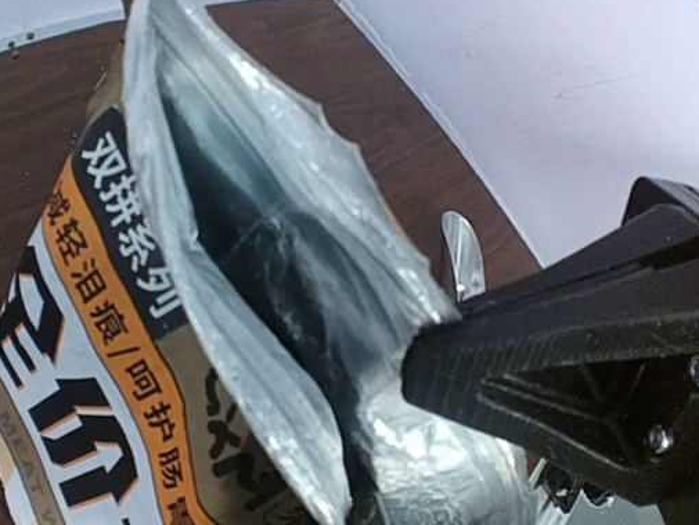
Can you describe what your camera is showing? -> A printed bag with a silvery lining and Chinese writing is on a dark brown wooden surface, with a black gripper finger at its edge and a pale area behind.
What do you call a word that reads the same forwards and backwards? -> A palindrome
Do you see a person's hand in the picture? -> No, there is no hand in view.
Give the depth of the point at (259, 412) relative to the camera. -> 2.9 inches
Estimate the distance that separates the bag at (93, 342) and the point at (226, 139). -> 2.5 inches
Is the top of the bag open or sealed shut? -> Open
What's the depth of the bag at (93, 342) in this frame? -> 4.1 inches
